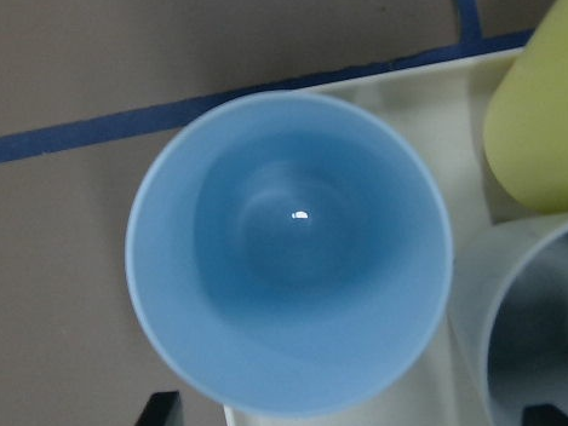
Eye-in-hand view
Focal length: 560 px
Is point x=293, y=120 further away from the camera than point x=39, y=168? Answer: No.
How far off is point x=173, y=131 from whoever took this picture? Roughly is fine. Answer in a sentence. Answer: Relative to the camera, point x=173, y=131 sits at a depth of 21 centimeters.
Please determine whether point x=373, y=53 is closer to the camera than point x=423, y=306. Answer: No.
